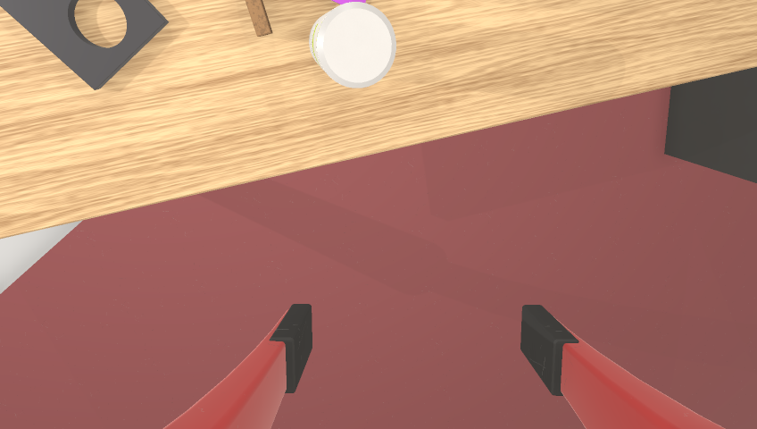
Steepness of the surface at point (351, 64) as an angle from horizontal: 0°
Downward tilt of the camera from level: 65°
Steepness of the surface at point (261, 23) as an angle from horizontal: 0°
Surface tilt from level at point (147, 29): 1°
